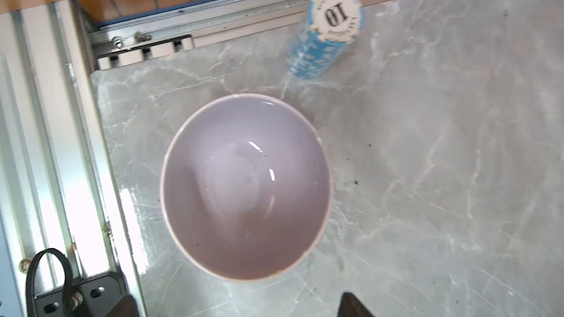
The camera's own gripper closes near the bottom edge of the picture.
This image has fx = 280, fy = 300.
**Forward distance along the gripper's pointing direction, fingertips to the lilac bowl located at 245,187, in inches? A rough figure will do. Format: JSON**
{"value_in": 6}

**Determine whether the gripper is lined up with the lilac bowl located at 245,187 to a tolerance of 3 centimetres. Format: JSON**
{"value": false}

